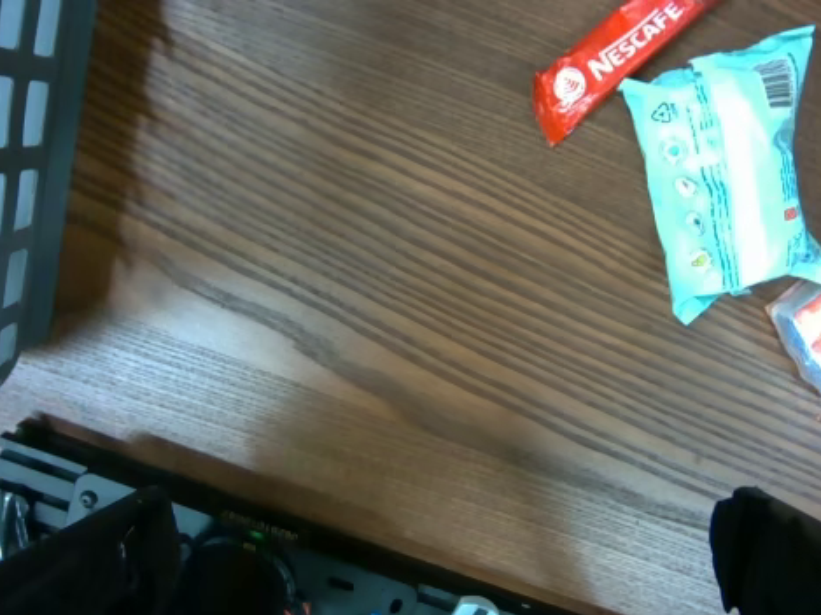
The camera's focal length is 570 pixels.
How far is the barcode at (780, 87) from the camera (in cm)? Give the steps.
True size ~ 2.2 cm
Edge pixels: (771, 62), (789, 108)
Size in the image = sqrt((789 - 771)**2 + (108 - 62)**2) = 49 px
Depth = focal length * true size / size in the image = 570 * 2.2 / 49 = 25.6 cm
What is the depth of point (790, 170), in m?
0.247
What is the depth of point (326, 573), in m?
0.316
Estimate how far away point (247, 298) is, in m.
0.309
